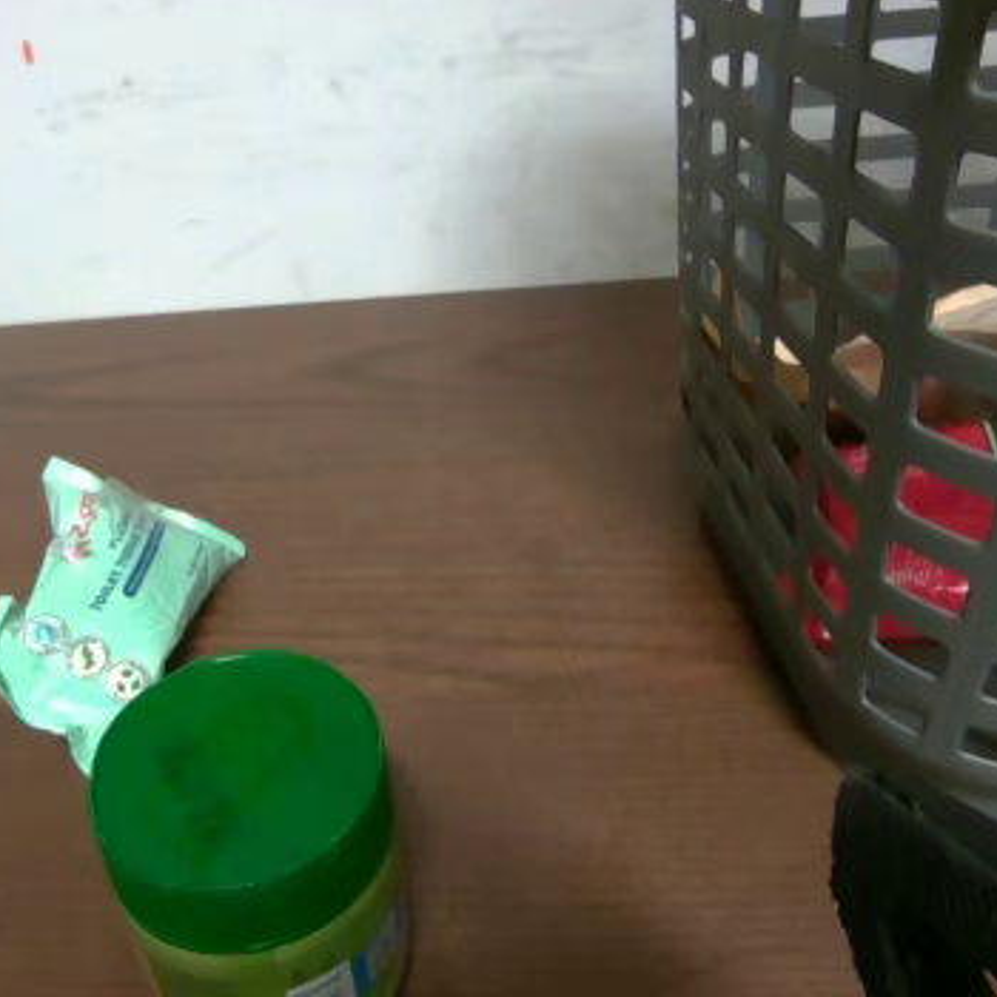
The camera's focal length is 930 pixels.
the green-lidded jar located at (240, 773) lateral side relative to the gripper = left
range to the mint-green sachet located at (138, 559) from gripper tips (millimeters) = 256
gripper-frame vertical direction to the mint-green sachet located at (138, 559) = down
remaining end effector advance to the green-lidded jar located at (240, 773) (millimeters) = 84
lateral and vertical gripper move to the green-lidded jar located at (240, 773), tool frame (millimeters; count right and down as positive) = -30, 74
